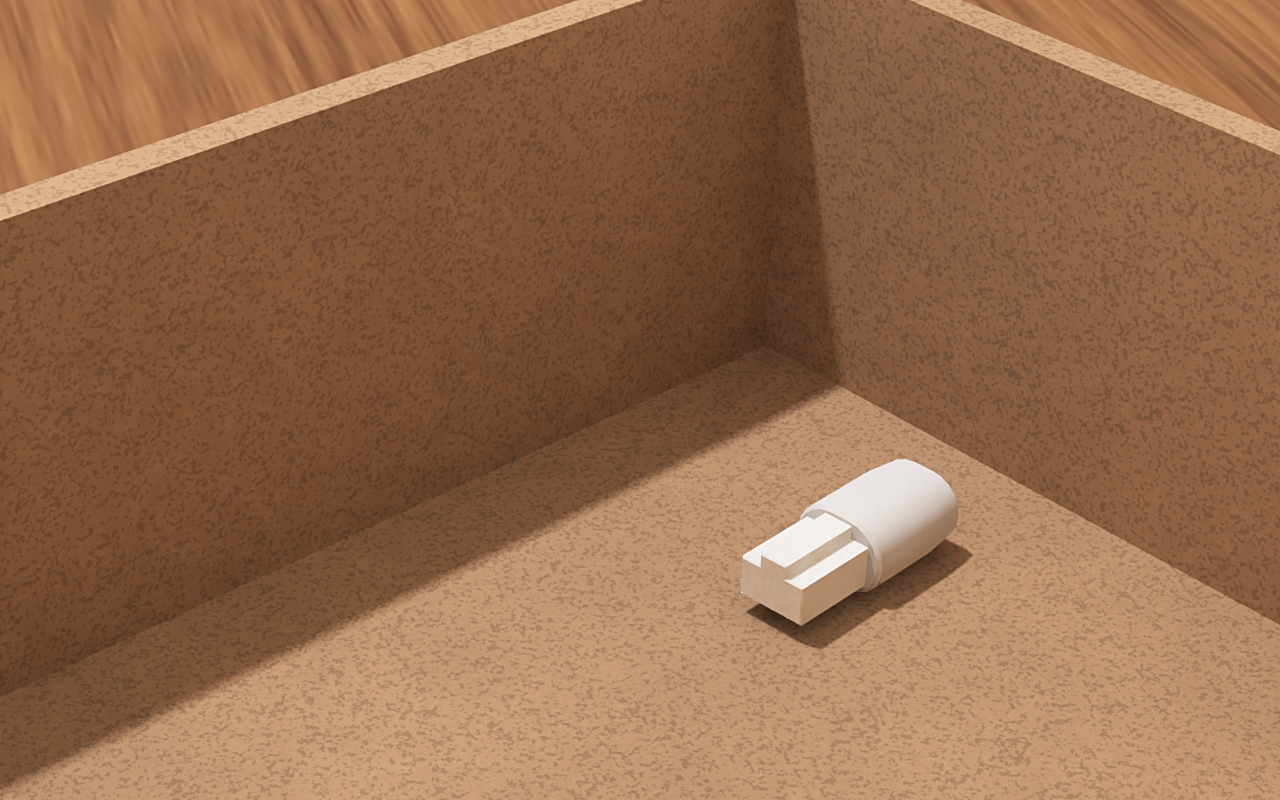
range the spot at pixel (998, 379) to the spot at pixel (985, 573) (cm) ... 3
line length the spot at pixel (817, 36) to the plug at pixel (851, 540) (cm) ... 8
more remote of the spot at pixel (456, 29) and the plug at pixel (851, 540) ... spot at pixel (456, 29)
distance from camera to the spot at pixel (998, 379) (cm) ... 44
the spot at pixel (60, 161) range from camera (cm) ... 54
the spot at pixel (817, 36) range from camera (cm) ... 44
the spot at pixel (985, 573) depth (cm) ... 42
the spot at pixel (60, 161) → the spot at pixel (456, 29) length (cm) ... 10
